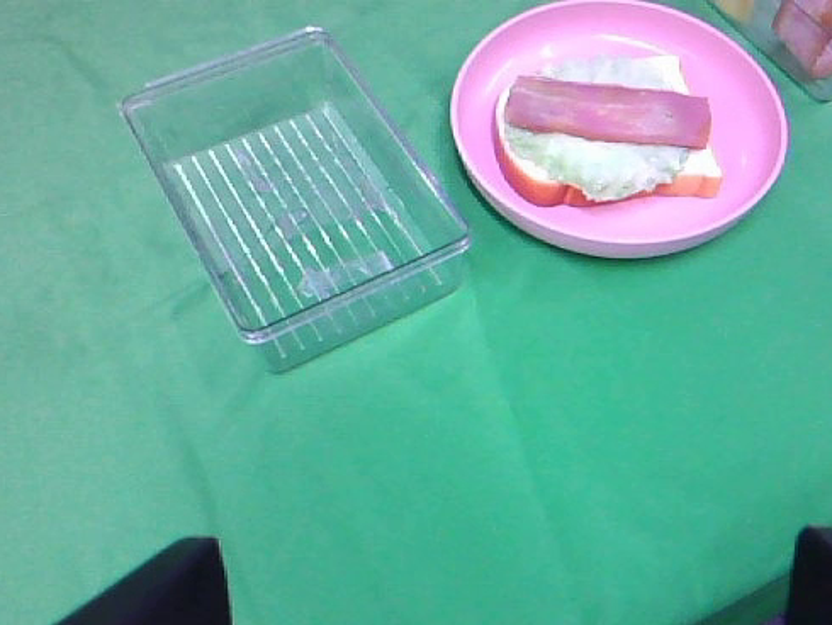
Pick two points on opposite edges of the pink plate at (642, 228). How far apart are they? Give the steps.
Actual span ≈ 20.9 cm
Edges: (452, 129), (787, 129)
Span in pixels = 787 - 452 = 335 px
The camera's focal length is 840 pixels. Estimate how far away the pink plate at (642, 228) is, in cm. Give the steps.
Distance from the camera = focal length * actual span / span in pixels = 840 * 20.9 / 335 = 52.4 cm
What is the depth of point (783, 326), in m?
0.49
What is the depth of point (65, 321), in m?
0.47
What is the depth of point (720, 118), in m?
0.56
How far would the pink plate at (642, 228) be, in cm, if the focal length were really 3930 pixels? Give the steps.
Distance from the camera = focal length * actual span / span in pixels = 3930 * 20.9 / 335 = 245.2 cm
